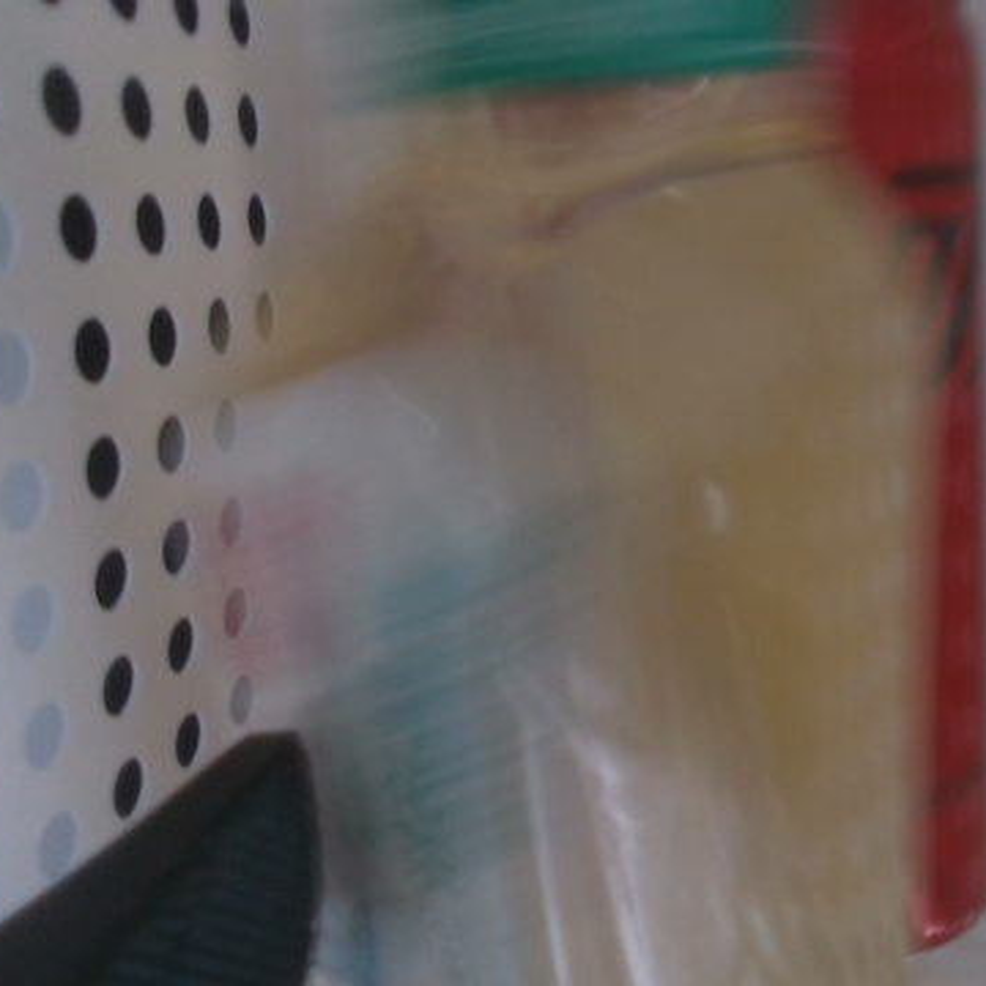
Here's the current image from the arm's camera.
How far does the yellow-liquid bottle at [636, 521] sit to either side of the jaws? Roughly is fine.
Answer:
The left/right displacement of the yellow-liquid bottle at [636, 521] relative to the tool tip is 9 millimeters left.
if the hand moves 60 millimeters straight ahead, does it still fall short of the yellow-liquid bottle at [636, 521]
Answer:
yep
